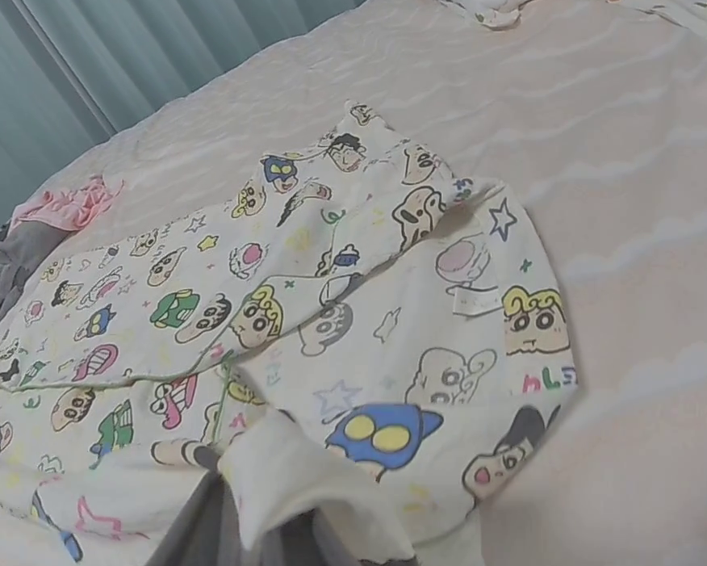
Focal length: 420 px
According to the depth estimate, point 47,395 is 0.302 m from the camera.
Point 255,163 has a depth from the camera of 0.520 m.
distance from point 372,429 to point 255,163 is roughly 0.430 m
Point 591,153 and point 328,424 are 0.261 m apart.
